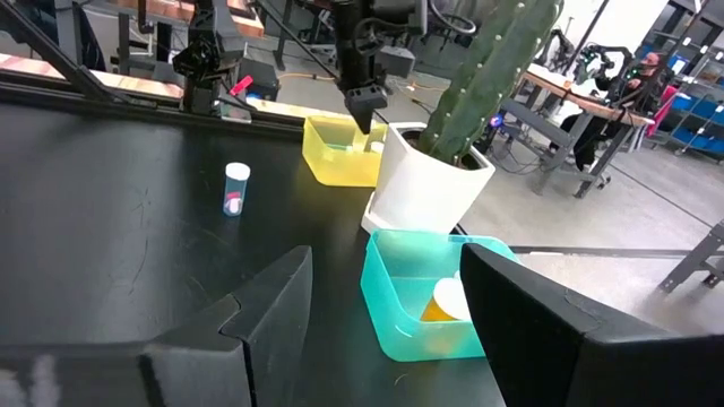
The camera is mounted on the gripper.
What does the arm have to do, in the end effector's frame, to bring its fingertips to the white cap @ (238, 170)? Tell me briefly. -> Go 15.0 centimeters left, 6.0 centimeters down and 31.2 centimeters forward.
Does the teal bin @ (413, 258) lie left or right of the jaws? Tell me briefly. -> The teal bin @ (413, 258) lies to the gripper's right.
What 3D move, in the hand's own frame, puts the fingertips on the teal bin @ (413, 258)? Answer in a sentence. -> Move the gripper 5.1 centimeters right, 15.7 centimeters down and 28.2 centimeters forward.
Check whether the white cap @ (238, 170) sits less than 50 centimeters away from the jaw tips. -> yes
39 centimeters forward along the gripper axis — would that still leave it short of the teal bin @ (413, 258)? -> no
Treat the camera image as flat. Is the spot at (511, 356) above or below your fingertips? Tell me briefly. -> The spot at (511, 356) appears below the fingertips in the camera image.
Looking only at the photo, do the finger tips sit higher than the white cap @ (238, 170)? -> No.
